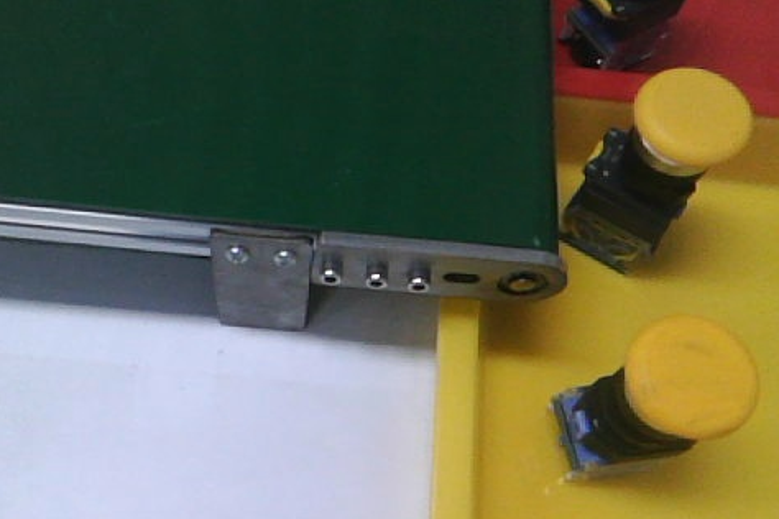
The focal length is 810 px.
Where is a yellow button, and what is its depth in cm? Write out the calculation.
Location: (689, 368)
Endpoints: (625, 377), (756, 377)
Span in pixels = 756 - 625 = 131 px
Physical span ≈ 3.6 cm
Distance = focal length * physical span / span in pixels = 810 * 3.6 / 131 = 22.3 cm
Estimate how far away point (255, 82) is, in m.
0.274
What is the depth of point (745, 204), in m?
0.342
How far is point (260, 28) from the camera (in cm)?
28.1
